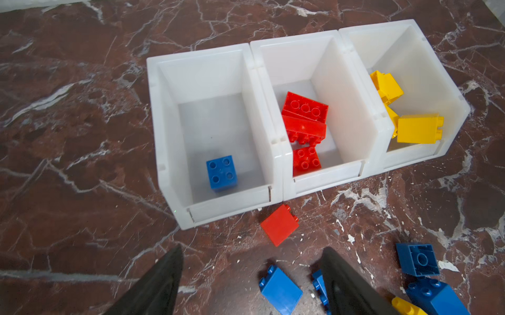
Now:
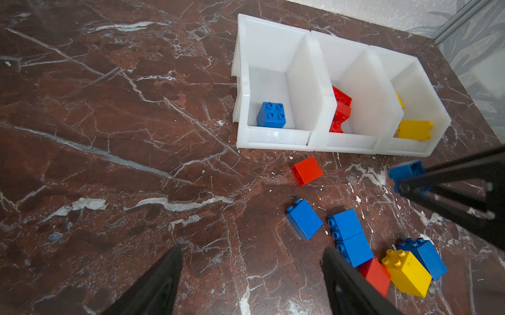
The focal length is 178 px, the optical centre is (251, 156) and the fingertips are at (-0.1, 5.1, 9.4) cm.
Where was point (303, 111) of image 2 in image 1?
[261, 153]
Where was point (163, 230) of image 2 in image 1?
out of view
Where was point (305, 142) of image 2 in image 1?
[267, 199]
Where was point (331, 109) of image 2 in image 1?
[286, 158]
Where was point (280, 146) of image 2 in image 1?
[236, 212]
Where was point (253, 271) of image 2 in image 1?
out of view
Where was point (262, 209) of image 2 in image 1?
[230, 288]
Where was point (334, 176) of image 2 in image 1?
[316, 216]
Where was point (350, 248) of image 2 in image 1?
out of view
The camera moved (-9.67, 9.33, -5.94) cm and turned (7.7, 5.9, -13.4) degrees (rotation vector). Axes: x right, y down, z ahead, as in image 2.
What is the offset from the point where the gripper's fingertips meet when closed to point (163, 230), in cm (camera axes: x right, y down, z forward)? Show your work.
Same point in image 1: out of view, so can't triangulate
Depth ≈ 20.7 cm
Right of the camera ≈ -10.3 cm
Down from the camera ≈ 8.1 cm
Offset = (right, down, depth) − fingertips = (-10.3, 8.1, 20.7) − (-0.1, 5.1, 9.4) = (-10.2, 3.0, 11.3) cm
If I closed now, would that point be between the fingertips? no
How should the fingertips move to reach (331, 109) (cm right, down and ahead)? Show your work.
Same point in image 1: (286, 158)
Lens distortion: small
With the camera's turn undone = (286, 158) rotated by (-7.7, -5.9, 13.4) degrees = (264, 188)
Parallax in y = 188 − 109 = 79 px
Pixels from centre = 188 − 156 = 32 px
Depth = (focal length × move down − pixels from centre × move ahead) / parallax = (178 × 9.33 − 32 × (-5.94)) / 79 = (1660.74 − (-190.08)) / 79 = 1850.82 / 79 = 23.4 cm
Right of the camera ≈ 10.4 cm
Down from the camera ≈ -5.8 cm
Offset = (right, down, depth) − fingertips = (10.4, -5.8, 23.4) − (-0.1, 5.1, 9.4) = (10.5, -10.9, 14.0) cm
If I closed now, would that point be between the fingertips? no
